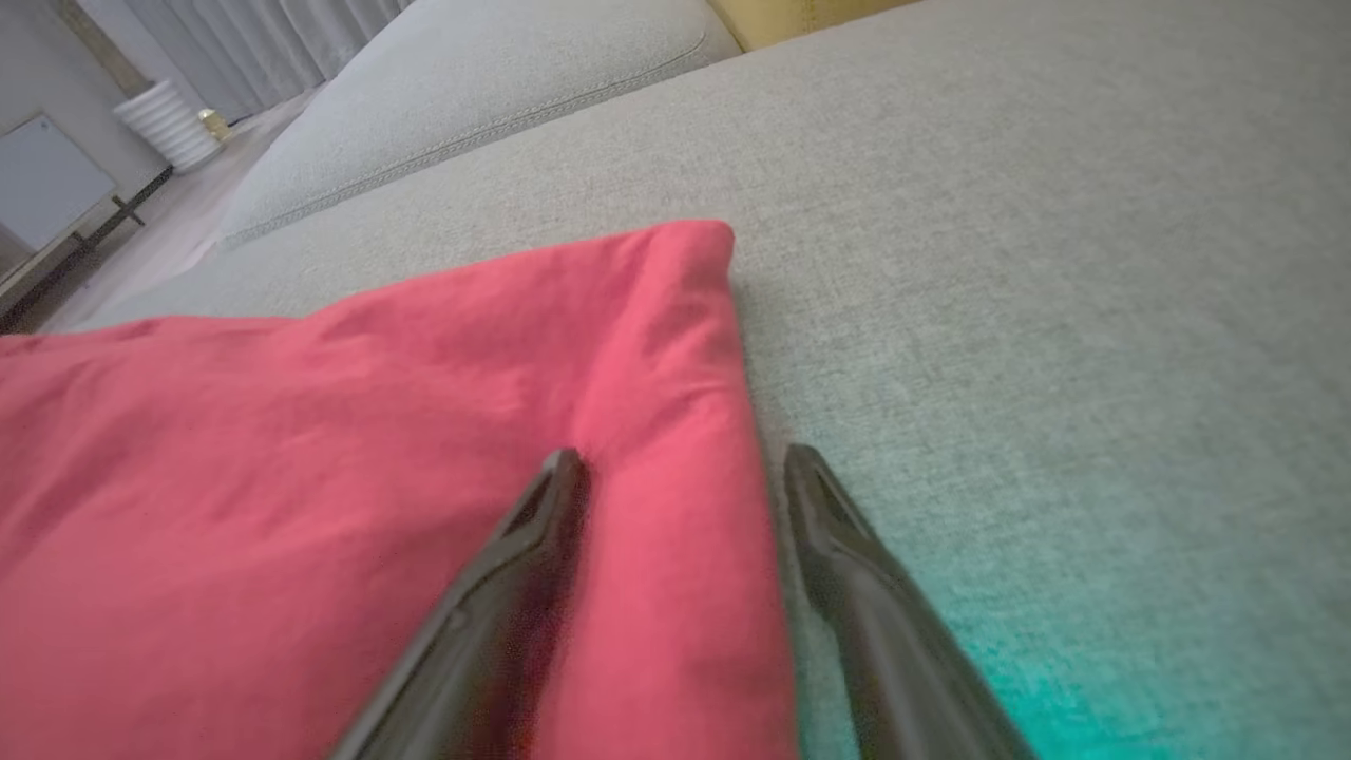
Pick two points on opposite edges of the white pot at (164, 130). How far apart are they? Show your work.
True size ~ 26.9 cm
Opposite edges: (149, 143), (191, 109)
Apparent size = sqrt((191 - 149)**2 + (143 - 109)**2) = 54 px
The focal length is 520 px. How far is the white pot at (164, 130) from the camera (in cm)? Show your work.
Depth = focal length * true size / apparent size = 520 * 26.9 / 54 = 259.0 cm
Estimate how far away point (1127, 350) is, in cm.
9.6
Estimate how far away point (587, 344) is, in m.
0.117
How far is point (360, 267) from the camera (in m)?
0.202
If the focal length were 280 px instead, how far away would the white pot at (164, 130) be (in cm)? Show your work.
Depth = focal length * true size / apparent size = 280 * 26.9 / 54 = 139.5 cm
